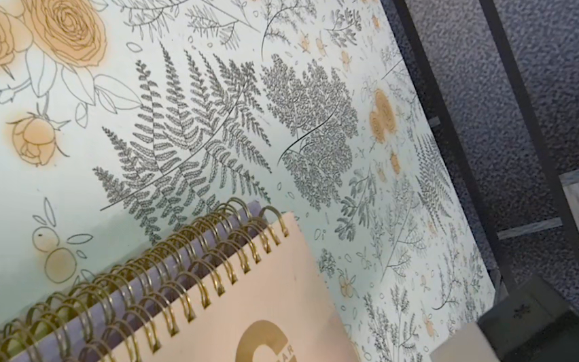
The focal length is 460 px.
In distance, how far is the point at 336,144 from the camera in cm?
38.0

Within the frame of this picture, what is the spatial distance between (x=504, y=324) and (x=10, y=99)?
181 mm

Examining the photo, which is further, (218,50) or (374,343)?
(374,343)

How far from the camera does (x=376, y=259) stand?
374 mm

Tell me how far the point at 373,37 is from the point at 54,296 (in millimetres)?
472

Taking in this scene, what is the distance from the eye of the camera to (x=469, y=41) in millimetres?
643

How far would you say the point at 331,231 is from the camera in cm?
32.7

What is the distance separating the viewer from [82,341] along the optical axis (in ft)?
0.377

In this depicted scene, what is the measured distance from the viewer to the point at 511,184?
66.7 cm

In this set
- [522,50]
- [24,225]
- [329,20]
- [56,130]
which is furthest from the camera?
[522,50]

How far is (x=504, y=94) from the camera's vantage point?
643mm

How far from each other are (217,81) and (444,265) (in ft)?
1.121

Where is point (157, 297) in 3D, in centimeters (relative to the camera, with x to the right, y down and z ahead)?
(-4.1, 3.4, 13.5)

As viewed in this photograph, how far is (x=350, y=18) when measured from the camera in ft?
1.636

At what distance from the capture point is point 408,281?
1.371 feet

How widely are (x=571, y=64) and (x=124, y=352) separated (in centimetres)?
63.1

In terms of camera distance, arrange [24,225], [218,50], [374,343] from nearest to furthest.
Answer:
[24,225]
[218,50]
[374,343]

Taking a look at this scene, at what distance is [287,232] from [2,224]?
0.370 ft

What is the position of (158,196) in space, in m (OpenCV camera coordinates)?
(-0.060, 0.007, 0.199)

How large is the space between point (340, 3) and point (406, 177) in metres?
0.174

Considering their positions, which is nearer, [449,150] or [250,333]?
[250,333]

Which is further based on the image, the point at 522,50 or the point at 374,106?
the point at 522,50

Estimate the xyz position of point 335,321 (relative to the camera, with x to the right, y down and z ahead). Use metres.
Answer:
(0.019, 0.060, 0.212)
